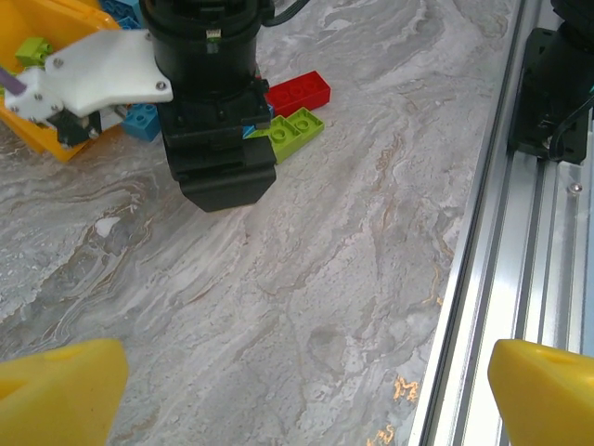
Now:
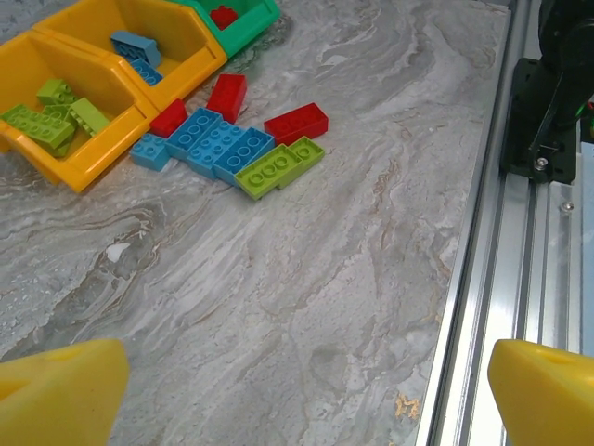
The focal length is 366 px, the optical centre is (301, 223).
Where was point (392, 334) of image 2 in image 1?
[392, 316]
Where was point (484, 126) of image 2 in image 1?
[493, 101]
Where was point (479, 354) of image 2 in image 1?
[479, 337]
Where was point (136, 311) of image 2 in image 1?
[128, 289]
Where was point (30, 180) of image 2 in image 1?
[12, 148]
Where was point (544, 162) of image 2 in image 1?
[554, 140]
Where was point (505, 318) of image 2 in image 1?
[507, 301]
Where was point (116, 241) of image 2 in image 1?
[106, 214]
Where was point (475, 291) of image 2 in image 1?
[478, 272]
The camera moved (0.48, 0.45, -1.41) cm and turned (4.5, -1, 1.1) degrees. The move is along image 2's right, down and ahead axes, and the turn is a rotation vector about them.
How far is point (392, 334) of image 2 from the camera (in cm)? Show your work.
Match in image 1: (392, 316)
Lens distortion: small
Without the rotation = (392, 316) rotated by (-4.5, 1, -1.1) degrees = (403, 346)
Disparity in y = 346 - 334 = 12 px
Pixels from centre = 346 - 223 = 123 px
Depth = (focal length · move down - pixels from centre · move ahead) / disparity = (366 · 0.45 - 123 · (-1.41)) / 12 = (164.7 - (-173.43)) / 12 = 338.13 / 12 = 28.2 cm
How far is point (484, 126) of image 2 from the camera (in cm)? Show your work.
Match in image 1: (493, 101)
Lens distortion: small
Without the rotation = (493, 101) rotated by (-4.5, 1, -1.1) degrees = (495, 128)
Disparity in x = 495 - 484 = 11 px
Pixels from centre = 495 - 301 = 194 px
Depth = (focal length · move right - pixels from centre · move ahead) / disparity = (366 · 0.48 - 194 · (-1.41)) / 11 = (175.68 - (-273.54)) / 11 = 449.22 / 11 = 40.8 cm
